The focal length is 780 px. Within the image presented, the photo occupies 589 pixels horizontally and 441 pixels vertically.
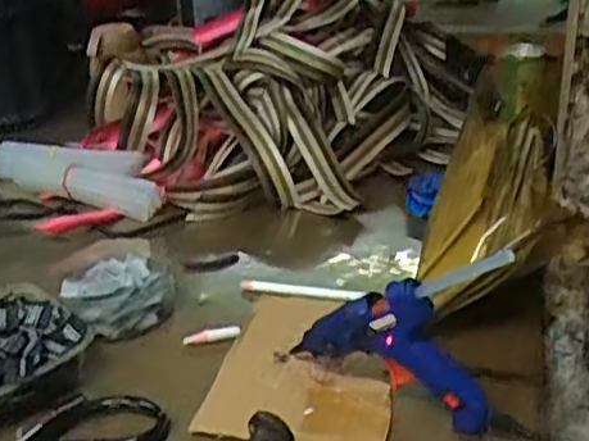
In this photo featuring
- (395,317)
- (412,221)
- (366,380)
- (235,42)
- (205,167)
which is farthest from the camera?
(235,42)

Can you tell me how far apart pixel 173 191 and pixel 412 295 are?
391 mm

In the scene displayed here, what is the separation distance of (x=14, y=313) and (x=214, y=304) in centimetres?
15.9

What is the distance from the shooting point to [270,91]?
0.881 meters

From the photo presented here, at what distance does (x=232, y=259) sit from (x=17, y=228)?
23.6 centimetres

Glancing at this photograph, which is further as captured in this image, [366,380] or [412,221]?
[412,221]

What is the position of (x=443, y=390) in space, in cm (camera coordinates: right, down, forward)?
(9.5, 10.9, 50.1)

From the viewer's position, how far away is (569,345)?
635 mm

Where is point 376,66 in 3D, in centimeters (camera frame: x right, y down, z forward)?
(10.2, -19.2, 97.0)

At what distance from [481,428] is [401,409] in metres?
0.056

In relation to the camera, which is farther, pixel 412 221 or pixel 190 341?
pixel 412 221

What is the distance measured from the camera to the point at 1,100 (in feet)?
3.496

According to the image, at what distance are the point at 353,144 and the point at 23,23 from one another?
0.507 meters

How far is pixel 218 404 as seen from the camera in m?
0.535

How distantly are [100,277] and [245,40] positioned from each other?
0.430m

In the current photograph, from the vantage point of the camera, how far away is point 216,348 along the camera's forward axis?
59.9 cm

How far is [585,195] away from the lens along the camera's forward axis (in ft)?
1.727

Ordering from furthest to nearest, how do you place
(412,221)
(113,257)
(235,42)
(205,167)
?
(235,42)
(205,167)
(412,221)
(113,257)

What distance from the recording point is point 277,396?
53.7cm

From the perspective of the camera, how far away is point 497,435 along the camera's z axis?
503mm

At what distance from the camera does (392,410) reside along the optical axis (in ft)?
1.735

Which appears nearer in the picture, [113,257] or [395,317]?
[395,317]

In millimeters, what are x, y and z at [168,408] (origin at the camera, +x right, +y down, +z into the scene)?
(-90, 135, 557)
